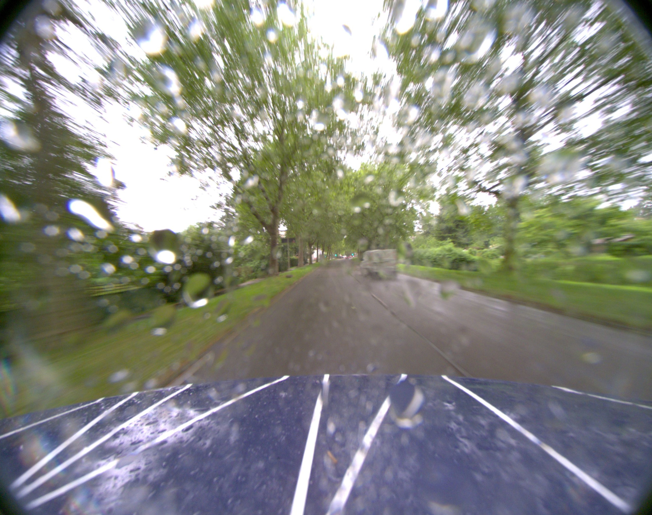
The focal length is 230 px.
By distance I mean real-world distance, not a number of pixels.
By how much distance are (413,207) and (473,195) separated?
18.4 meters

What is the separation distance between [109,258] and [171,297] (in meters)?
5.19

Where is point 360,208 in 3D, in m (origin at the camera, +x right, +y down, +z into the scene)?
(5.64, -8.72, 39.09)

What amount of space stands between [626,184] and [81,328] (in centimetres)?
2300

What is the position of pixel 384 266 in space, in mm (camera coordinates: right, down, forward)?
(3145, 372, 12645)

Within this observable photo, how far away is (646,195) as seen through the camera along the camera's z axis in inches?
445

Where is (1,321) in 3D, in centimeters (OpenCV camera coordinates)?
(-1125, 213, 790)

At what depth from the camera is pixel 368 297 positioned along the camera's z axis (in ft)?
27.8

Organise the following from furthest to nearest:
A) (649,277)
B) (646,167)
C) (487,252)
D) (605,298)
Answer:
(487,252), (649,277), (646,167), (605,298)

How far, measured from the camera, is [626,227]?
16571mm

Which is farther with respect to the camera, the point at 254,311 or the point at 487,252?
the point at 487,252

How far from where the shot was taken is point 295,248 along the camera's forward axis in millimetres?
44250

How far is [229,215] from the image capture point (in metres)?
14.7

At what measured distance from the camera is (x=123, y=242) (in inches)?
386

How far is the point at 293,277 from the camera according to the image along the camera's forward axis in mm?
16999

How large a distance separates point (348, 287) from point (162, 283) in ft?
41.4

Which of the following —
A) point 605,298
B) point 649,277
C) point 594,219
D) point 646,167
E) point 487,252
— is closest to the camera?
point 605,298

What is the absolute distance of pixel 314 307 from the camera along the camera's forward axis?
747 centimetres

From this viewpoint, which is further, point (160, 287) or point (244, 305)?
point (160, 287)

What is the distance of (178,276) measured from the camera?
595 inches

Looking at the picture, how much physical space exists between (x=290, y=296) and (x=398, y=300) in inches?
182

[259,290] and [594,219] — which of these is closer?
[259,290]

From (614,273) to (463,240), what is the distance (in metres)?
45.4
